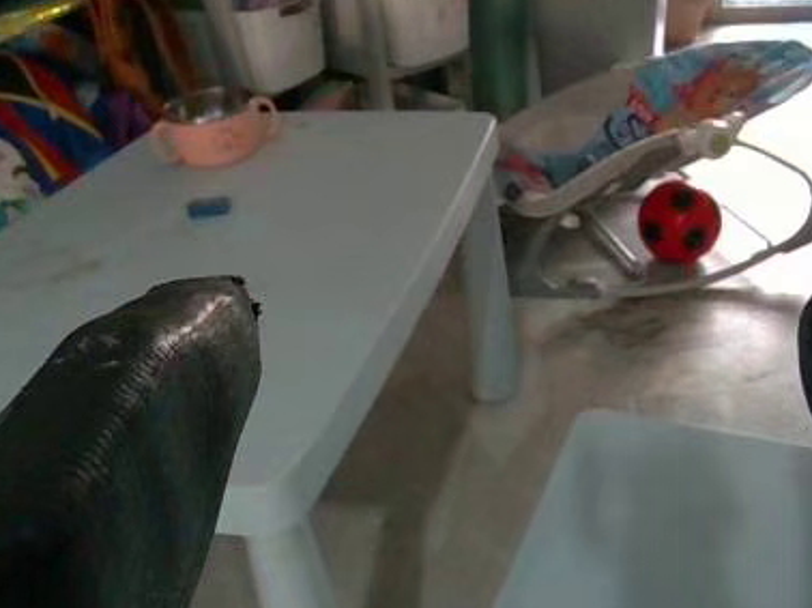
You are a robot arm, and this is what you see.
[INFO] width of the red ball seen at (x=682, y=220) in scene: 14 centimetres
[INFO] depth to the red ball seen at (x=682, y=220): 143 centimetres
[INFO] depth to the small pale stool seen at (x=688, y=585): 67 centimetres
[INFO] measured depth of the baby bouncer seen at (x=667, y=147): 138 centimetres
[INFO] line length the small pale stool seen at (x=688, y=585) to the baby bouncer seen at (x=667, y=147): 84 centimetres
